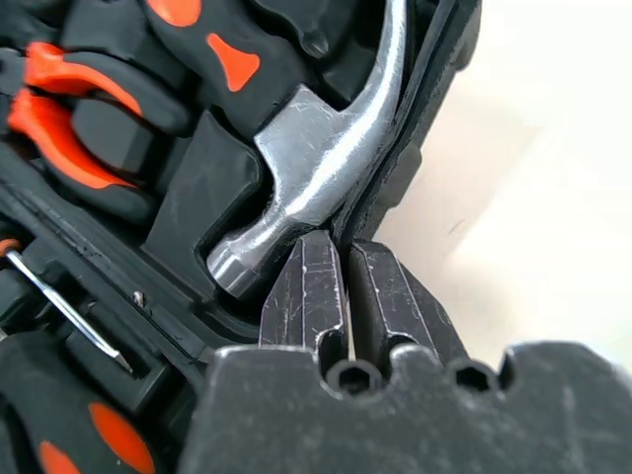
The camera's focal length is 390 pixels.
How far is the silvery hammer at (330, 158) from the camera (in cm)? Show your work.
True span ≈ 2.8 cm
Edge pixels: (279, 112), (358, 184)
Span in pixels = √((358 - 279)² + (184 - 112)²) = 107 px
Distance = focal length · true span / span in pixels = 390 · 2.8 / 107 = 10.2 cm
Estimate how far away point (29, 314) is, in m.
0.160
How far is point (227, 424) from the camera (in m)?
0.042
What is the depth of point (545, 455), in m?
0.039
